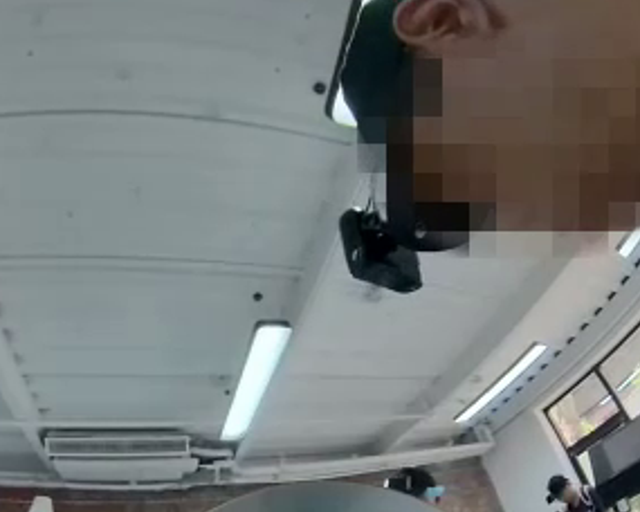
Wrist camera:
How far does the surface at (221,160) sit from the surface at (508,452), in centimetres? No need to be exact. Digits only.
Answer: 507
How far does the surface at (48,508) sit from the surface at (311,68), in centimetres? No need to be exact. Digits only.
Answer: 330
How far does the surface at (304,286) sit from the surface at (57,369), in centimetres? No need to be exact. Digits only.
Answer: 178
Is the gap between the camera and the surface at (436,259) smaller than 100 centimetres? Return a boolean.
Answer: false
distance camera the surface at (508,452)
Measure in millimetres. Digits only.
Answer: 4203
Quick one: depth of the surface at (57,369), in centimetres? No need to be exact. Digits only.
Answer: 176
